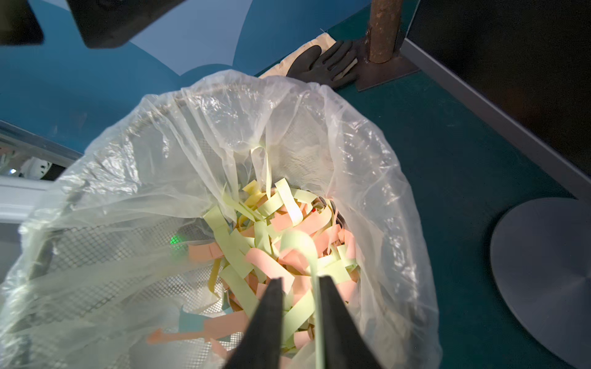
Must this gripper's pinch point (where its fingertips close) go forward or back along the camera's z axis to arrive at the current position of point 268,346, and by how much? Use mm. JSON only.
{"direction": "back", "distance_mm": 36}

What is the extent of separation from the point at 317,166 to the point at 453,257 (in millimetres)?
273

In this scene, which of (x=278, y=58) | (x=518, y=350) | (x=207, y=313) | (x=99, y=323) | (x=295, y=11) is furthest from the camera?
(x=278, y=58)

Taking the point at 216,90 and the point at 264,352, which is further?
the point at 216,90

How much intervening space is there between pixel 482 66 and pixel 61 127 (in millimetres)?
803

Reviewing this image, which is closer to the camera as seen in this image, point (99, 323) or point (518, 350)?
point (99, 323)

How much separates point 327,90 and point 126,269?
21.2 centimetres

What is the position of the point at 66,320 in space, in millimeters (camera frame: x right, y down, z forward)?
(-151, 91, 136)

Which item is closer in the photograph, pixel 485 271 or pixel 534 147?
pixel 534 147

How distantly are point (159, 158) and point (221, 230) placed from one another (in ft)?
0.462

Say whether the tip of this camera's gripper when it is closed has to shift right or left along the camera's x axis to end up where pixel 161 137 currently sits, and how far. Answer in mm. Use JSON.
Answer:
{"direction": "left", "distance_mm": 110}

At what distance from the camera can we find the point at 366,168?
11.6cm

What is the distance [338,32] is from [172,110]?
0.526m

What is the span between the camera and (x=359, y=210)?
12.5 centimetres

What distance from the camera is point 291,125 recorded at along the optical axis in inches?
6.57

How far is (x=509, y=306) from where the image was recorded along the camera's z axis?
27.5 centimetres

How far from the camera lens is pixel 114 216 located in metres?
0.164

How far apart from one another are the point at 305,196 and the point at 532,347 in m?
0.340

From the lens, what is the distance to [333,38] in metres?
0.540

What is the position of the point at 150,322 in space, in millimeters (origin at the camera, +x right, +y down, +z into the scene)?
(-127, 122, 180)

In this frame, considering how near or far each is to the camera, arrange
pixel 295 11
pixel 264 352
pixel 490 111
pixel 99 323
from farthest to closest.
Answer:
pixel 295 11 > pixel 490 111 > pixel 99 323 > pixel 264 352

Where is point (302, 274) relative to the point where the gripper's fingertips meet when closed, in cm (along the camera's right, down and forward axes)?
(0.7, 6.9, 16.5)

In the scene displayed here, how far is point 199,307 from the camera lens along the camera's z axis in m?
0.233

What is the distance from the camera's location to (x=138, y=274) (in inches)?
7.26

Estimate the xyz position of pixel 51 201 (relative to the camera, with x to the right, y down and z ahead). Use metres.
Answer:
(-0.166, 0.019, 0.140)

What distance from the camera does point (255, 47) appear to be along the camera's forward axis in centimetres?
54.5

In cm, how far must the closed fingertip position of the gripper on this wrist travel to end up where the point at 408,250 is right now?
5.4
